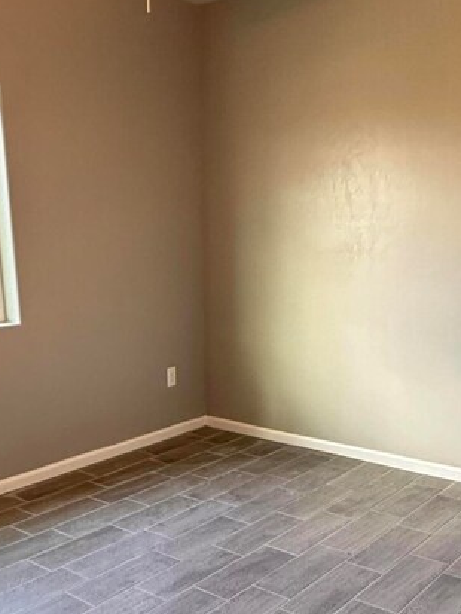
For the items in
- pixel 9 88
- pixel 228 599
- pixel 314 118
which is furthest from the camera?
pixel 314 118

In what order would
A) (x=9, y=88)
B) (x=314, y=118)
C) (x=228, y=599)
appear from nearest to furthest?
(x=228, y=599)
(x=9, y=88)
(x=314, y=118)

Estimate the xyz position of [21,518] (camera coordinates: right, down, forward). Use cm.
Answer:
(-102, 102, 315)

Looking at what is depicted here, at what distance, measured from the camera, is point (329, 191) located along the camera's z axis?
4.08 m

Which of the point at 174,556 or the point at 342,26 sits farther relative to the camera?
the point at 342,26

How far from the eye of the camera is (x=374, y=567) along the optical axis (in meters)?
2.68

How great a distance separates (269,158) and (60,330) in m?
1.64

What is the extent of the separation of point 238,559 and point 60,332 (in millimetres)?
1672

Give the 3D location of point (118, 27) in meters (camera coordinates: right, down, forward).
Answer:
(-0.62, -1.49, 4.03)

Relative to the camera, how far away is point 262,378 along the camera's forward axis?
4455 mm

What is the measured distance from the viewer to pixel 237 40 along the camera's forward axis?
441 cm

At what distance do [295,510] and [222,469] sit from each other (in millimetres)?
709

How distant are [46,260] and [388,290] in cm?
186

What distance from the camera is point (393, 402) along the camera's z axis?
154 inches

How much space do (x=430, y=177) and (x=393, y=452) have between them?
1489 millimetres

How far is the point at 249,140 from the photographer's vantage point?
4408 millimetres

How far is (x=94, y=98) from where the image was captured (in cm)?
391

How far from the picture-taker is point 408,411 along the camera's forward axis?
385 centimetres

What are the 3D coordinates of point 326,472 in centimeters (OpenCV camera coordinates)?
(55, 94, 383)

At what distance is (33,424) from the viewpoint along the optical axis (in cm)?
361

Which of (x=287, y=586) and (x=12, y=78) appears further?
(x=12, y=78)

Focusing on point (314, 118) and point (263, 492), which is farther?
point (314, 118)

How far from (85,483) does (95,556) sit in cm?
90
